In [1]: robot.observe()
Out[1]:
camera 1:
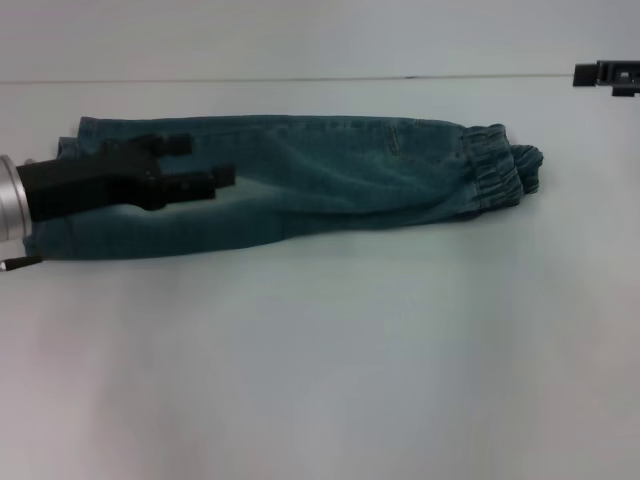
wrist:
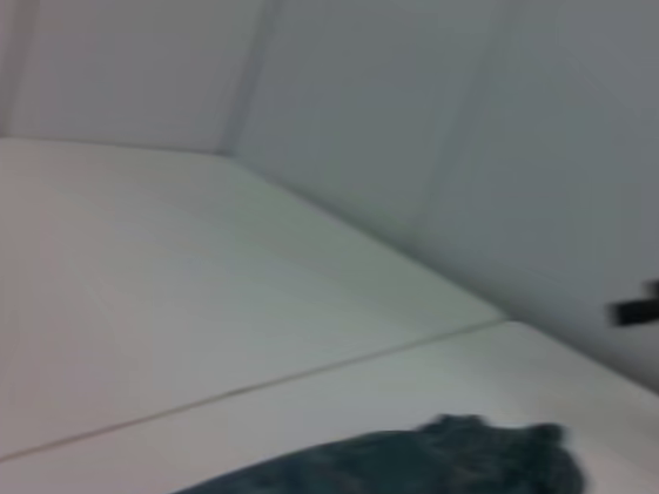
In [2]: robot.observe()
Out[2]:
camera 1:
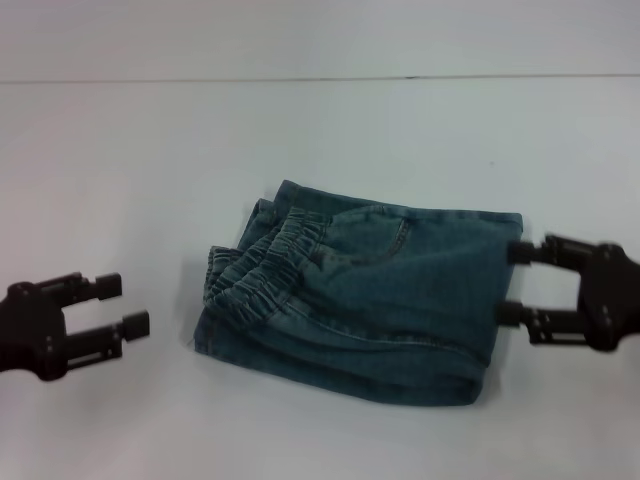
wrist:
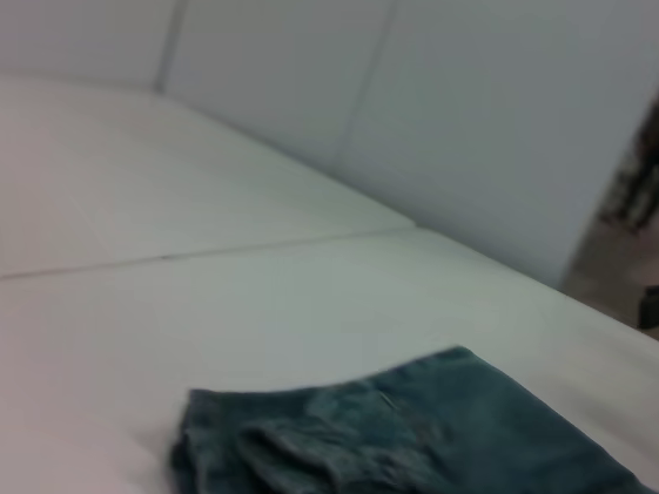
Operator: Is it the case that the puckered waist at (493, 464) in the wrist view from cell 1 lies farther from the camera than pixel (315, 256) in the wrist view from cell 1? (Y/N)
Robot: N
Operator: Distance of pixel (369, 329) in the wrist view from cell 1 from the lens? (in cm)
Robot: about 71.3 cm
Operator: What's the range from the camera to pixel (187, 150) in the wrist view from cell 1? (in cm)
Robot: about 113.6 cm
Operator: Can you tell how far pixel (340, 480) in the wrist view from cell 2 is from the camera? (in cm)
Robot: about 37.6 cm
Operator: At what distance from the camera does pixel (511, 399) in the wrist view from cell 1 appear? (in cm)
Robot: about 66.6 cm
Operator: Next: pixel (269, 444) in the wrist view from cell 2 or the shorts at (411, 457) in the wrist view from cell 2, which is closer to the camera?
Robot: pixel (269, 444) in the wrist view from cell 2
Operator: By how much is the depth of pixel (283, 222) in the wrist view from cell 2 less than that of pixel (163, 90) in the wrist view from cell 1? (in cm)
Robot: 24.3 cm
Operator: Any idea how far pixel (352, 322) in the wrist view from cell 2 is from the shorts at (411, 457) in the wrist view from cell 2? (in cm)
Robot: about 18.8 cm
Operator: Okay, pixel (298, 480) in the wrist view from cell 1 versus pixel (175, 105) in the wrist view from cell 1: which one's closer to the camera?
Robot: pixel (298, 480) in the wrist view from cell 1
